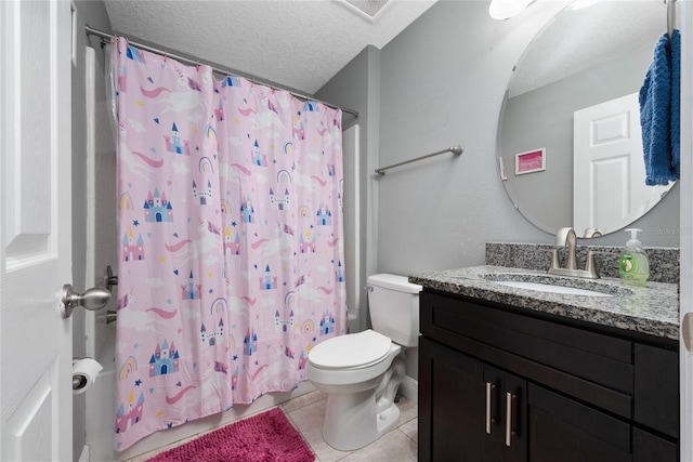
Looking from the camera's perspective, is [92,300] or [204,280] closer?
[92,300]

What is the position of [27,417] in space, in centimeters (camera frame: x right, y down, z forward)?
(-42, 25, 37)

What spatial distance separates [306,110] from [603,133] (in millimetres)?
1552

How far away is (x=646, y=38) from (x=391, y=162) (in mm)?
1207

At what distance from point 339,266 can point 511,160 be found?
120 cm

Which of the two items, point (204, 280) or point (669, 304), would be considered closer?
point (669, 304)

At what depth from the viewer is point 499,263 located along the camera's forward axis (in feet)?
4.19

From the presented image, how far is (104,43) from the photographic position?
4.37 ft

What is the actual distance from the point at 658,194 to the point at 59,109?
62.7 inches

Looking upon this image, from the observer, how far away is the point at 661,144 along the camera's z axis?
71 centimetres

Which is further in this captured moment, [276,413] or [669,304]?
[276,413]

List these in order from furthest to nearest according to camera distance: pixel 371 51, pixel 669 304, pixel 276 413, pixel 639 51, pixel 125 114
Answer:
1. pixel 371 51
2. pixel 276 413
3. pixel 125 114
4. pixel 639 51
5. pixel 669 304

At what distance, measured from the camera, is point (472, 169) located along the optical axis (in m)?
1.42

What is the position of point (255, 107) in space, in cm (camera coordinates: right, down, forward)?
(-55, -74, 167)

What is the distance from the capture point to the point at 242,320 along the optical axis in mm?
1585

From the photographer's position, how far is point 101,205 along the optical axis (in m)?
1.42

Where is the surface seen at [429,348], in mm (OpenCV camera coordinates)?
(301, 429, 1013)

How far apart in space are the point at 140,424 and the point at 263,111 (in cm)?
173

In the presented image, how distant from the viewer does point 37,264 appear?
40 centimetres

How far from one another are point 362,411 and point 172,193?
144cm

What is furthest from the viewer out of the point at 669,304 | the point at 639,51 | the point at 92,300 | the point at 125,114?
the point at 125,114

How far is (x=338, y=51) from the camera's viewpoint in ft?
6.41

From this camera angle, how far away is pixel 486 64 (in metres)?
1.37
